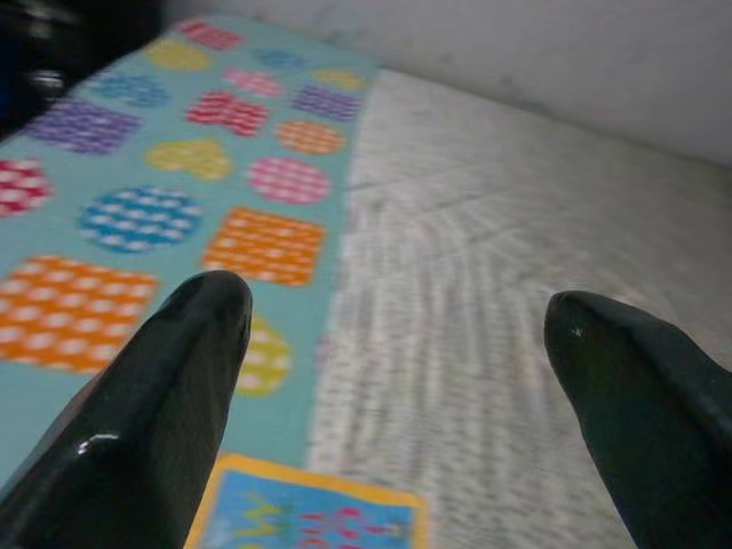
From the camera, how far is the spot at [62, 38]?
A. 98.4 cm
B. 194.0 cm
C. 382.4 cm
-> A
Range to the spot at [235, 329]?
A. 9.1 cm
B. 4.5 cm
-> A
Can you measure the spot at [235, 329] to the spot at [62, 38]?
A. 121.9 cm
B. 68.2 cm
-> A
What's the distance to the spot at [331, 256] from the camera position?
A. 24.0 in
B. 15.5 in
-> A
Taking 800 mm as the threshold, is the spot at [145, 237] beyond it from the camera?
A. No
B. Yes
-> A
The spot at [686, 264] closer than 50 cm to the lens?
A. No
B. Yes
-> A
